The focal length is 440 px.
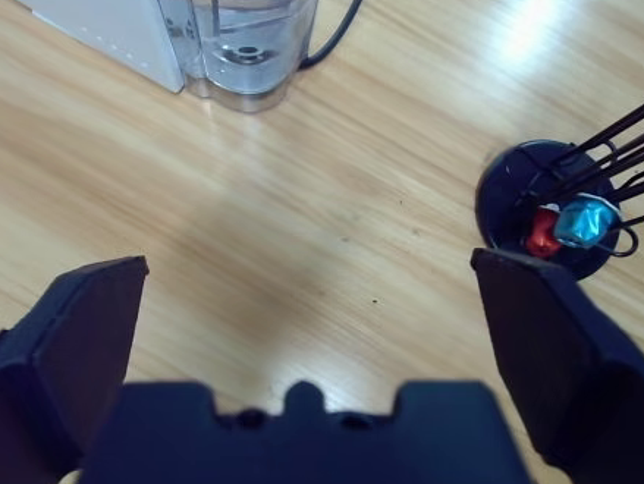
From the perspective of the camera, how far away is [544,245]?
302 millimetres

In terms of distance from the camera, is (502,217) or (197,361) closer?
(197,361)

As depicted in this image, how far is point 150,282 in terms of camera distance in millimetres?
297

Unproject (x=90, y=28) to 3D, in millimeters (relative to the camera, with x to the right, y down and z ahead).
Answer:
(-157, -144, 301)

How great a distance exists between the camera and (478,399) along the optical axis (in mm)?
53

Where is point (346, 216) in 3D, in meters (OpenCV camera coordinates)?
(0.018, -0.019, 0.326)

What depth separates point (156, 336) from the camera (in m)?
0.289

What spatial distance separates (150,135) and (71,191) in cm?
6.8

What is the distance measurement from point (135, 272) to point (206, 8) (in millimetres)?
176

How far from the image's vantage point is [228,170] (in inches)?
12.64

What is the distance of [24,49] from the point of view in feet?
1.055

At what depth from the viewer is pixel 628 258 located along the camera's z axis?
349 millimetres

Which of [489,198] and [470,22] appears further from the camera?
[470,22]

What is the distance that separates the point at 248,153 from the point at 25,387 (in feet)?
0.897

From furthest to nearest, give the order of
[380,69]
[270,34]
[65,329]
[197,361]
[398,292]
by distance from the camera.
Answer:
1. [380,69]
2. [398,292]
3. [197,361]
4. [270,34]
5. [65,329]

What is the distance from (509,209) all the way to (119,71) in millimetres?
304

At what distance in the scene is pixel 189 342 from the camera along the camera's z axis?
11.46 inches

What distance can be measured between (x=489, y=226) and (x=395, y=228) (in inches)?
2.65

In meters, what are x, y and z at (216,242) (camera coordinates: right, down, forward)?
(-0.075, 0.001, 0.308)

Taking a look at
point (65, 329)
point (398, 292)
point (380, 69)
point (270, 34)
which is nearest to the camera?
point (65, 329)

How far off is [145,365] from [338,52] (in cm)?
27.4

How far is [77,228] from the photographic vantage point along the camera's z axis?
0.976 ft

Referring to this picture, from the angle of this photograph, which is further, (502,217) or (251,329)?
(502,217)
